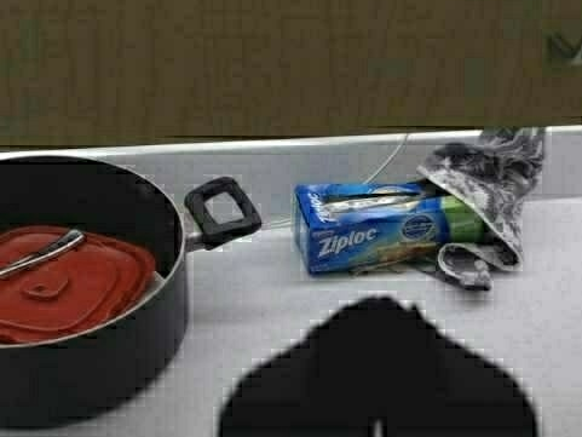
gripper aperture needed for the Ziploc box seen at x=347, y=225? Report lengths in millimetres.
76 millimetres
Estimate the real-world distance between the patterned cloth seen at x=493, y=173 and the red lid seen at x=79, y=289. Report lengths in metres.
0.403 metres
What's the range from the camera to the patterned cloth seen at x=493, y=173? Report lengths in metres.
0.802 metres
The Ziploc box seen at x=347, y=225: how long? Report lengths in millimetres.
188 millimetres
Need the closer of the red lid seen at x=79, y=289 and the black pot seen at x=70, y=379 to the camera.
The black pot
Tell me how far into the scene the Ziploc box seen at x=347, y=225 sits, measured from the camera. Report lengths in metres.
0.746 metres
